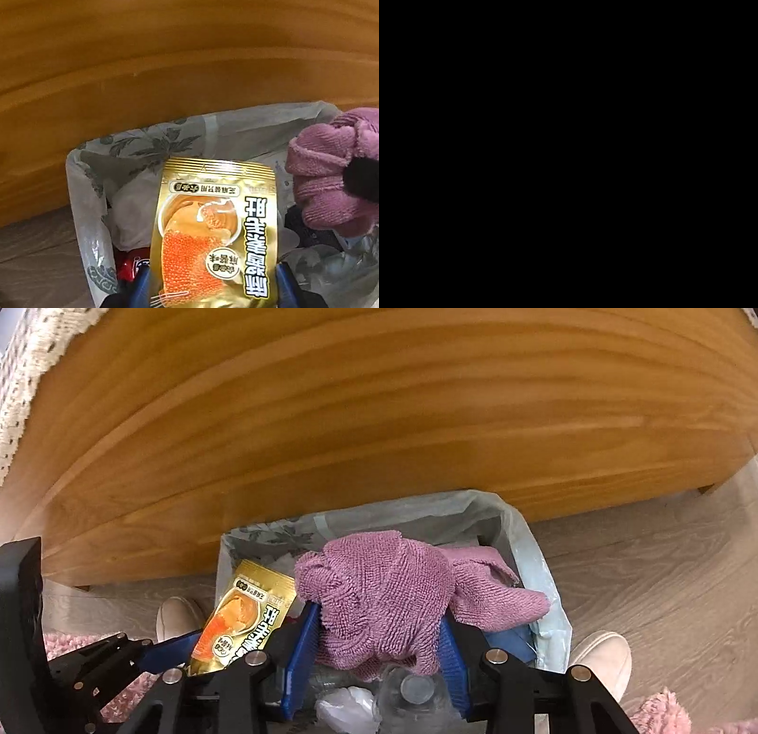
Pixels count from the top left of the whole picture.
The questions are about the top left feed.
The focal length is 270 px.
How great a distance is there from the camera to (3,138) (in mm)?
136

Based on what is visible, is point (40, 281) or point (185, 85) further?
point (40, 281)

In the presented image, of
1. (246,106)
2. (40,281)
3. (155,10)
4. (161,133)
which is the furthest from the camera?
(40,281)

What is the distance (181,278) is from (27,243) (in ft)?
0.998

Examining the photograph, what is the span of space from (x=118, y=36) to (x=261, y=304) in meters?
0.128

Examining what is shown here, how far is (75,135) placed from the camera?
0.552 ft

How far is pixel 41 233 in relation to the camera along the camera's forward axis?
1.026 feet

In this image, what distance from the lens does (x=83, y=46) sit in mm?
109

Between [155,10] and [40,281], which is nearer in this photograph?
[155,10]

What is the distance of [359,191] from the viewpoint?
9.9 cm

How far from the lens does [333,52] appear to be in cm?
17.2

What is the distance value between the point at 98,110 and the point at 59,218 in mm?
231

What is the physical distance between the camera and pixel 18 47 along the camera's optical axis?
91 mm

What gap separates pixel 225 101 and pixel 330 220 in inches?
4.65

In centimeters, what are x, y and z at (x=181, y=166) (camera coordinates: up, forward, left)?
(-0.6, 14.0, 0.4)

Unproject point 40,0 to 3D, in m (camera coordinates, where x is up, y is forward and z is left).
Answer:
(0.059, 0.078, 0.055)

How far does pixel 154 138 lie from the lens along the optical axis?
19.4cm
